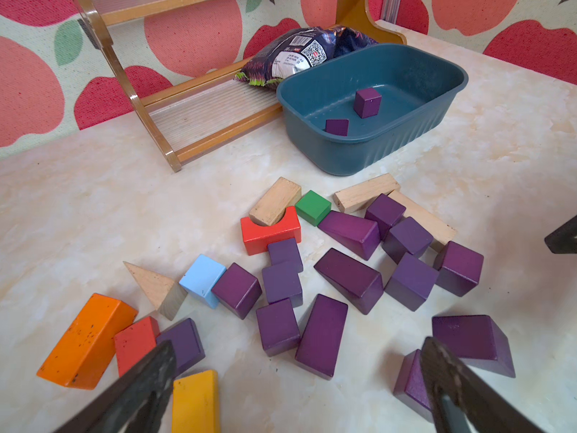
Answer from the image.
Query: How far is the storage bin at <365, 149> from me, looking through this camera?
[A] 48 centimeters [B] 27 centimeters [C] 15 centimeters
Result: B
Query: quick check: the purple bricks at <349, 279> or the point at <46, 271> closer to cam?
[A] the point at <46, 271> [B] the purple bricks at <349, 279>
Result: B
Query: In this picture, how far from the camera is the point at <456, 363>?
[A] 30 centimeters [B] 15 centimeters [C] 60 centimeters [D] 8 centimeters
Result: D
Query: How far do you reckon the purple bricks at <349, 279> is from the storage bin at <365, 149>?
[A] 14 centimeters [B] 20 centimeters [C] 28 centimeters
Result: A
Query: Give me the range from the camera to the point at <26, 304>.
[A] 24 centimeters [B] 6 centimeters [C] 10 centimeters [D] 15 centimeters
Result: A
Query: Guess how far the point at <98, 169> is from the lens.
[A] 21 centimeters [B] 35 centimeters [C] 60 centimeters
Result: B
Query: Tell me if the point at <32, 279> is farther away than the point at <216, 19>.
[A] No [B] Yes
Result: A
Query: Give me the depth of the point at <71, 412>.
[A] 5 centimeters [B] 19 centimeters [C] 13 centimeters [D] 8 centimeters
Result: B
